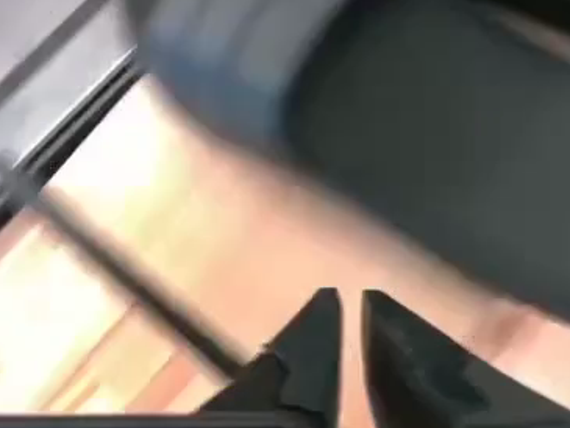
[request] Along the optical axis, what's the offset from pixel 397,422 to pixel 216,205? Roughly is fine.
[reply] by 12 inches
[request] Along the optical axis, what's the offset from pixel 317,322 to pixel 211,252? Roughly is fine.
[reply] by 11 inches
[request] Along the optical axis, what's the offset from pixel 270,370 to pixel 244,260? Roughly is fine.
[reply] by 12 inches
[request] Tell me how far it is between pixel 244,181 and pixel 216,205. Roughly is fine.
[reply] About 1 inch.
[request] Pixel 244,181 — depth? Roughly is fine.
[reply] The camera is 15 inches from pixel 244,181.
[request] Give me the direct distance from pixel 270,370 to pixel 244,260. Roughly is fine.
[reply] It's about 12 inches.
